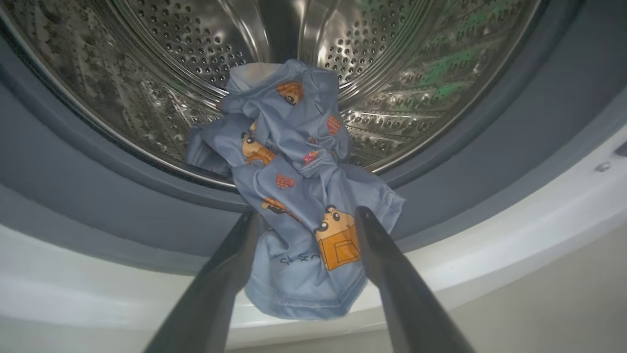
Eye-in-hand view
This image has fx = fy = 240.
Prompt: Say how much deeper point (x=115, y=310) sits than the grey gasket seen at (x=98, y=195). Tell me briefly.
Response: 1.6 inches.

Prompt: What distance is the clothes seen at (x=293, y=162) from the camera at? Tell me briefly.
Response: Close to 9.1 inches.

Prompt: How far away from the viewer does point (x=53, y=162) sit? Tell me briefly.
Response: 4.7 inches, roughly.

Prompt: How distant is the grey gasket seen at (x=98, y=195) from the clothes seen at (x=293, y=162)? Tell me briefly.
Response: approx 5.7 inches

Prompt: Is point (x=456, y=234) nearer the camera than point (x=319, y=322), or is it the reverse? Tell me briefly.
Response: Closer: point (x=456, y=234)

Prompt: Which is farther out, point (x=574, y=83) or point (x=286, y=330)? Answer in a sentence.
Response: Point (x=286, y=330) lies farther out.

